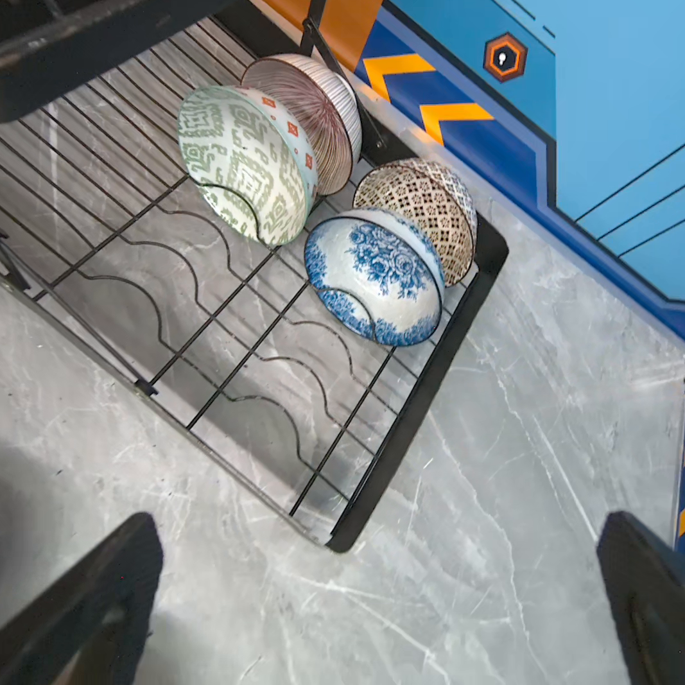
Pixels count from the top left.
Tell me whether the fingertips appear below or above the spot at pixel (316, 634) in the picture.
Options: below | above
above
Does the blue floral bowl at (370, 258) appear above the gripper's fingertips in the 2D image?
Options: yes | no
yes
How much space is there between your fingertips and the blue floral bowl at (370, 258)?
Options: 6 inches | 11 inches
11 inches
